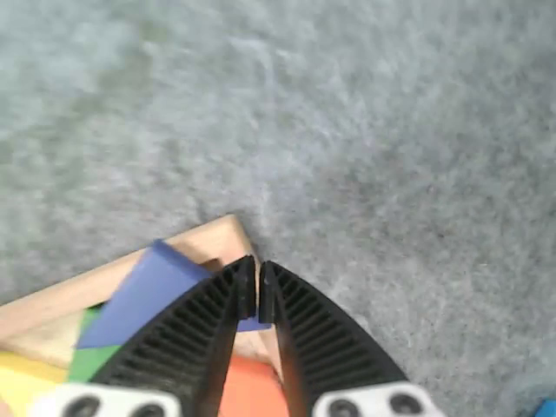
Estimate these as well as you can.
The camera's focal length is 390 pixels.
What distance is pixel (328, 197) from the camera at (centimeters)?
about 14 cm
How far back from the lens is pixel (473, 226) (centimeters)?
about 14 cm
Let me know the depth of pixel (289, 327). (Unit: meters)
about 0.10 m
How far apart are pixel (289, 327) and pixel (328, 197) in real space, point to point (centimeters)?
about 5 cm
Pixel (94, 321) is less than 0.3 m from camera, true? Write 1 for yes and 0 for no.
1
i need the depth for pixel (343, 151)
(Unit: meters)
about 0.13 m
